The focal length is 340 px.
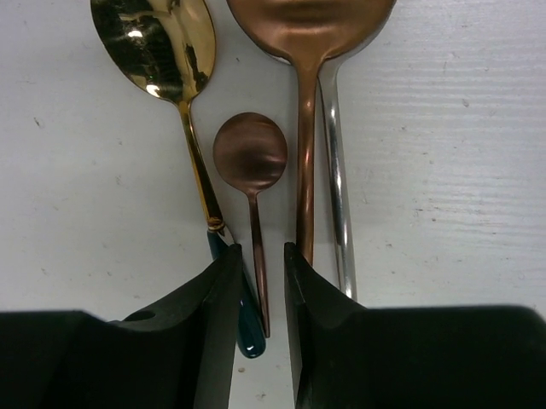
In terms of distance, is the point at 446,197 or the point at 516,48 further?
the point at 446,197

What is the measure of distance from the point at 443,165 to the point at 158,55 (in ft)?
0.36

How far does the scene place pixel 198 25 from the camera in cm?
11.0

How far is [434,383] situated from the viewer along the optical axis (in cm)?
2.9

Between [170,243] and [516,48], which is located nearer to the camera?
[516,48]

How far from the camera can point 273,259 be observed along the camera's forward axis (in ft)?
0.53

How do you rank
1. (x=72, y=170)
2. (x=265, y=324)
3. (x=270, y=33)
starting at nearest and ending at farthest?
1. (x=270, y=33)
2. (x=72, y=170)
3. (x=265, y=324)

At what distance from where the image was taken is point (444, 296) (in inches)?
6.22

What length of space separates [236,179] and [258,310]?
0.08 m

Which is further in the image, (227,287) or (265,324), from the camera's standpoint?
(265,324)

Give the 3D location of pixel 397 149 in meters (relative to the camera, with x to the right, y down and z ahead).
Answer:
(0.047, -0.022, 0.128)

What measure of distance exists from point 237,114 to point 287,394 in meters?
0.18

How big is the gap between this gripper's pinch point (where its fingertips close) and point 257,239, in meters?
0.007

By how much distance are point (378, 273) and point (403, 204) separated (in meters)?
0.04

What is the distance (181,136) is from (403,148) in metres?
0.09

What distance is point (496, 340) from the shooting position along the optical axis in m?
0.03

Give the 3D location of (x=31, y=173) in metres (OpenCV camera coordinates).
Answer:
(-0.118, -0.016, 0.162)

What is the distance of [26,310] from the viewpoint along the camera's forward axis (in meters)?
0.22

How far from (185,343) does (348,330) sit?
36 mm

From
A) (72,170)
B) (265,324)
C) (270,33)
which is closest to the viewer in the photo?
(270,33)

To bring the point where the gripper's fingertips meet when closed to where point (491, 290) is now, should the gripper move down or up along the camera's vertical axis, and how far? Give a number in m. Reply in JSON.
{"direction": "down", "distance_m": 0.019}

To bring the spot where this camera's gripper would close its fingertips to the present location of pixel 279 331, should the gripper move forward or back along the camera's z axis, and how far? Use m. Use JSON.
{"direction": "forward", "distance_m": 0.038}

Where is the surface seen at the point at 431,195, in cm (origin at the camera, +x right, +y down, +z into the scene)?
(6.3, -0.5, 13.5)

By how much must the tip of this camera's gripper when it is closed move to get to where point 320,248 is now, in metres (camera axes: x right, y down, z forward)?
(0.026, 0.000, 0.006)

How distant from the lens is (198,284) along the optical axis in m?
0.10

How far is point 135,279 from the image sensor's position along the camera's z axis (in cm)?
18.6

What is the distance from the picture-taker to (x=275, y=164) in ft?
0.44
